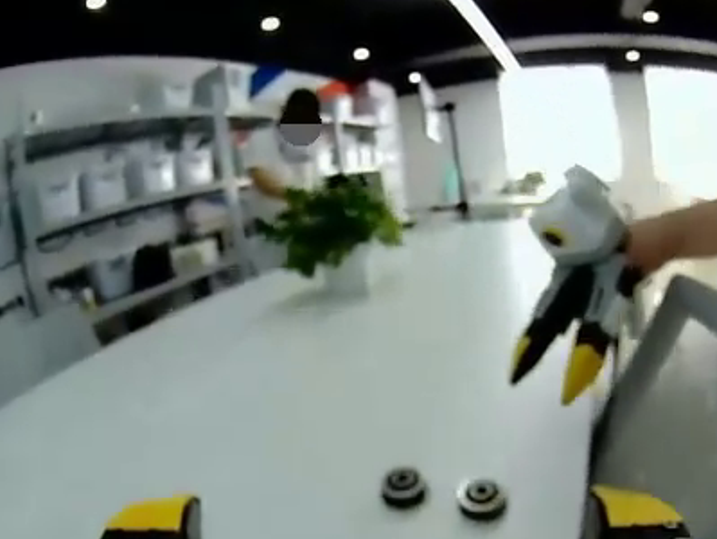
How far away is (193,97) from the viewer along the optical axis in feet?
8.049

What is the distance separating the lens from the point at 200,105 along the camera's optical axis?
2.448m

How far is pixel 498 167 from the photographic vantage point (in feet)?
16.913

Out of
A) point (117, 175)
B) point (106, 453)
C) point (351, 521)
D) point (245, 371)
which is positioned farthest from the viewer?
point (117, 175)

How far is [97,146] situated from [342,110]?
2.408m

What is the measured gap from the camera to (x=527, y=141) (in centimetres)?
487.3

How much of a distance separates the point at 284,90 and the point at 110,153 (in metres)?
2.029

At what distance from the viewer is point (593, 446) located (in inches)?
13.16

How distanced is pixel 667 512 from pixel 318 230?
907 millimetres

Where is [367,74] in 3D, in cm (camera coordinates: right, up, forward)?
(7.9, 267.9, 476.3)

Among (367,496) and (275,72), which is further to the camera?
(275,72)

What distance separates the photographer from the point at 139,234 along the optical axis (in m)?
2.547

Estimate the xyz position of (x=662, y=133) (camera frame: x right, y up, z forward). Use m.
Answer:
(4.019, 2.042, 3.765)

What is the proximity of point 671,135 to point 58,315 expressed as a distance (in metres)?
6.180

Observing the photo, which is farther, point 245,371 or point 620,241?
point 245,371

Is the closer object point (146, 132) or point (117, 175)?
point (117, 175)

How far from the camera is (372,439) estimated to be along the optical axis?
407 millimetres

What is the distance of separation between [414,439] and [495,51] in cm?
473.0

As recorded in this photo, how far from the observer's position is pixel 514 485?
29.1 cm

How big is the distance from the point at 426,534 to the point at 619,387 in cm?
26.3

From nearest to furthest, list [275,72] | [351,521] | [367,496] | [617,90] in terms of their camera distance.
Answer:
[351,521] → [367,496] → [275,72] → [617,90]

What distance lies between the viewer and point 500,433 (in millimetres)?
369

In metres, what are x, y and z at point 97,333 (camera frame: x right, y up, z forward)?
(-1.808, -0.368, 2.175)
